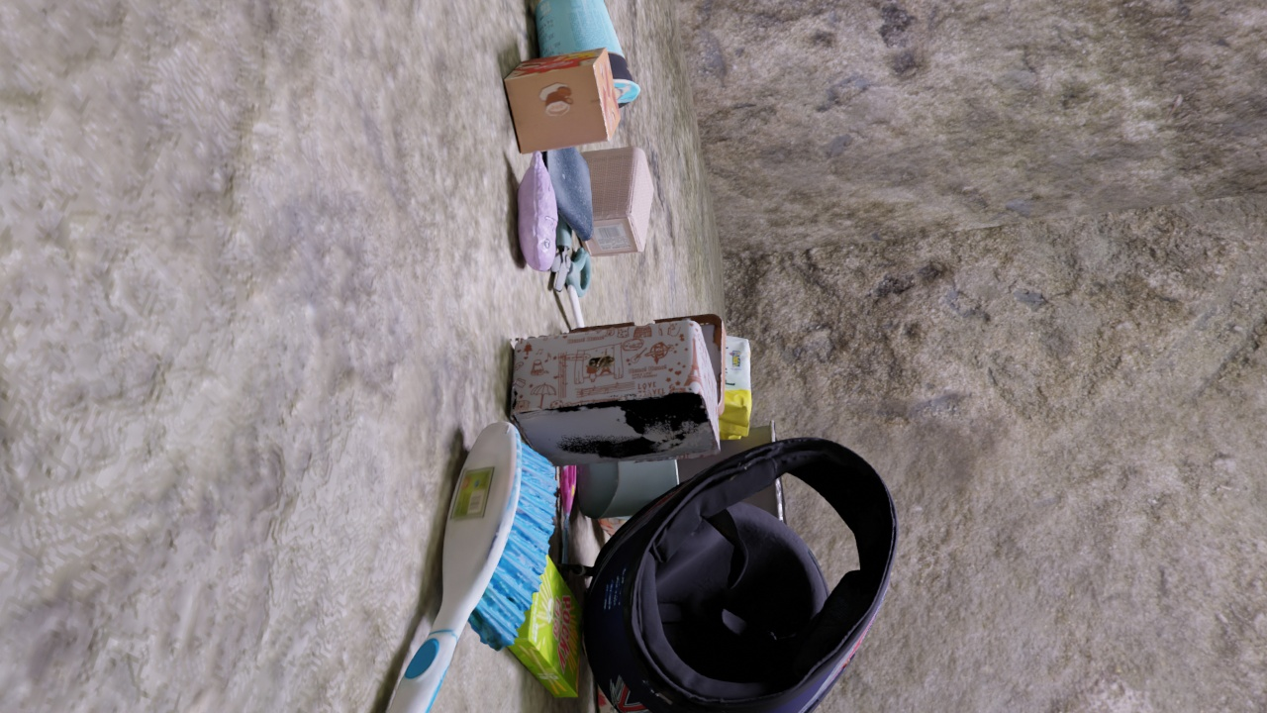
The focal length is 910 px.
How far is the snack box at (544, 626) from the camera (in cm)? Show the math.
Opposite edges: (550, 558), (541, 684)
True span across the view ≈ 11.0 cm
Apparent span = √((550 − 541)² + (684 − 558)²) = 126 px
Distance from the camera = focal length × true span / apparent span = 910 × 11.0 / 126 = 79.4 cm
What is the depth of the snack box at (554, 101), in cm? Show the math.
Opposite edges: (510, 111), (618, 93)
True span across the view ≈ 11.2 cm
Apparent span = √((618 − 510)² + (111 − 93)²) = 109 px
Distance from the camera = focal length × true span / apparent span = 910 × 11.2 / 109 = 93.5 cm
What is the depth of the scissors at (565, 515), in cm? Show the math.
Opposite edges: (566, 466), (566, 568)
True span across the view ≈ 10.5 cm
Apparent span = 568 − 466 = 102 px
Distance from the camera = focal length × true span / apparent span = 910 × 10.5 / 102 = 93.7 cm
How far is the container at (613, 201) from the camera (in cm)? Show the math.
Opposite edges: (615, 148), (620, 254)
True span across the view ≈ 13.5 cm
Apparent span = √((620 − 615)² + (254 − 148)²) = 106 px
Distance from the camera = focal length × true span / apparent span = 910 × 13.5 / 106 = 115.9 cm
